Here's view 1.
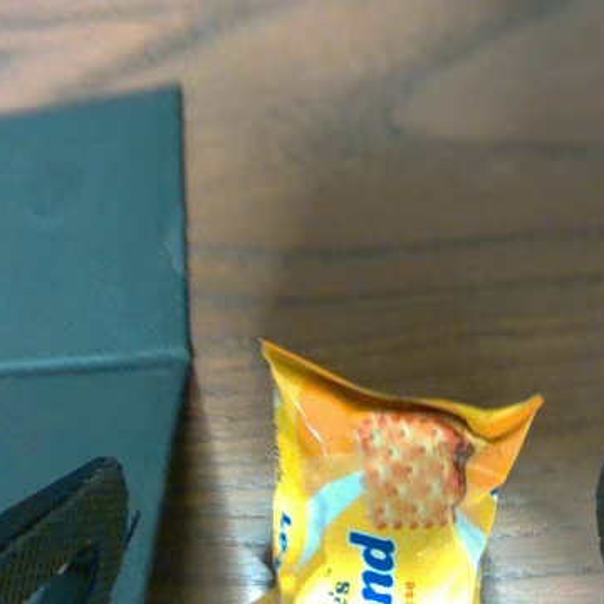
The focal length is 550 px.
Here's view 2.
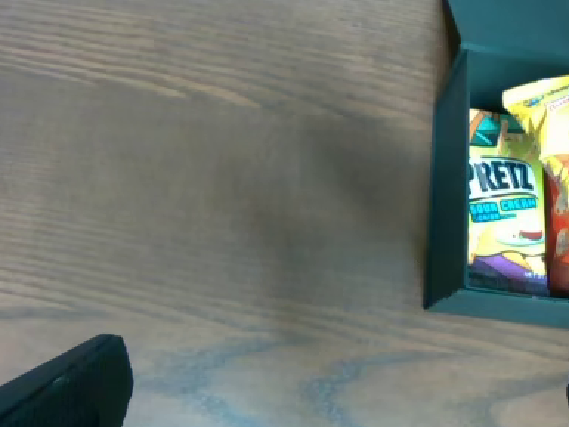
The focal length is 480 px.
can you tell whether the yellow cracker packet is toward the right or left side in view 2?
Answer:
right
